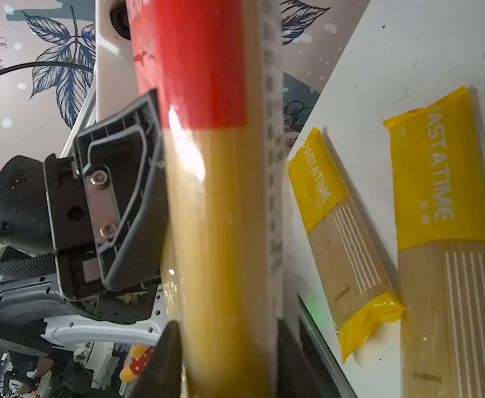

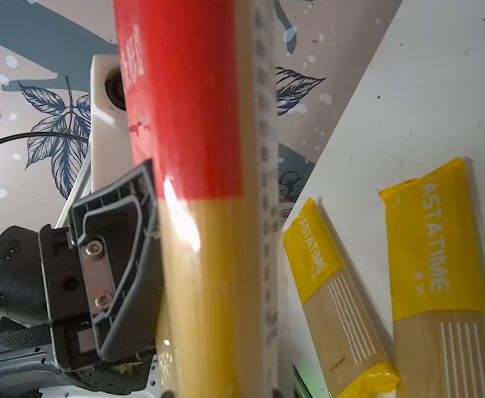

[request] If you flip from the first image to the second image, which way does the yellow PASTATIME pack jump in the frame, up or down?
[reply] down
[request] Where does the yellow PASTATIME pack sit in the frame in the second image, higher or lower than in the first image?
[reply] lower
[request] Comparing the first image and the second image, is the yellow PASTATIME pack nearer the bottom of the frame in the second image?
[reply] yes
